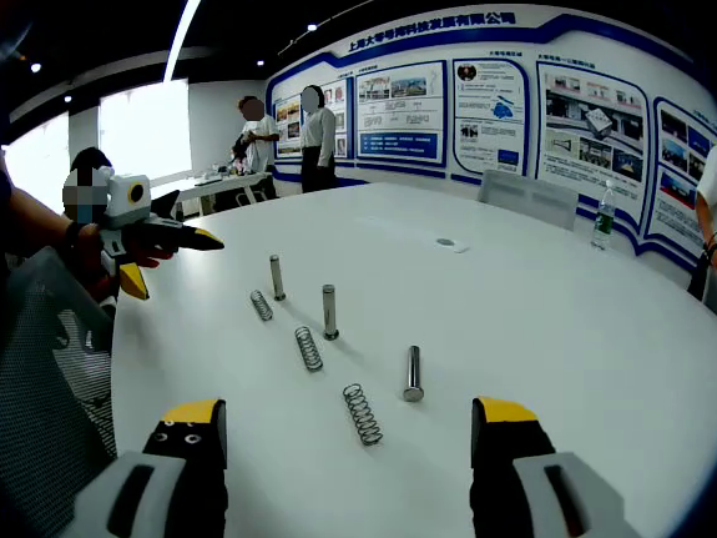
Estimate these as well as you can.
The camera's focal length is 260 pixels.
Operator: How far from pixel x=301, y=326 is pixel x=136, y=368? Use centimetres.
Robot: roughly 19.9 cm
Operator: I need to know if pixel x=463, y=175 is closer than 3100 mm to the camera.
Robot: yes
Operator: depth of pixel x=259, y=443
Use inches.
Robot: roughly 5.9 in
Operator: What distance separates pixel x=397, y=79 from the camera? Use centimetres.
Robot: roughly 212.0 cm
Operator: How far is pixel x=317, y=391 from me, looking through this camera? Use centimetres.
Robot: roughly 20.0 cm
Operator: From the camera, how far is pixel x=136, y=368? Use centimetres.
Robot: roughly 19.2 cm
